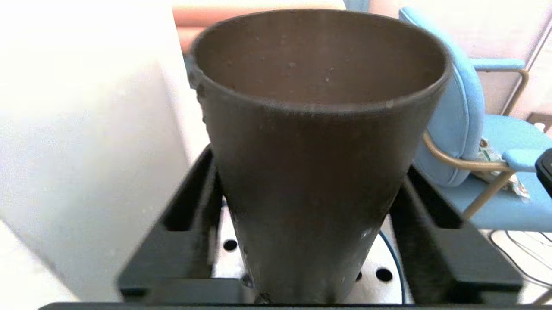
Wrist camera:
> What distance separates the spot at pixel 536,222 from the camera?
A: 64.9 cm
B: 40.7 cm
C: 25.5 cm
A
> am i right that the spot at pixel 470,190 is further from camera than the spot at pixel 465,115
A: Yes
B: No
A
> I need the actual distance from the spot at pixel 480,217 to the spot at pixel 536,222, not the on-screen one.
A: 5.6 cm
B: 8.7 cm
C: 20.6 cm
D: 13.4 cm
D
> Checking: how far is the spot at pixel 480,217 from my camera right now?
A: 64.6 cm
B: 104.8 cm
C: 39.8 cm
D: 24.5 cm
A
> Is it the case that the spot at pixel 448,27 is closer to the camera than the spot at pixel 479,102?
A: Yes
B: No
B
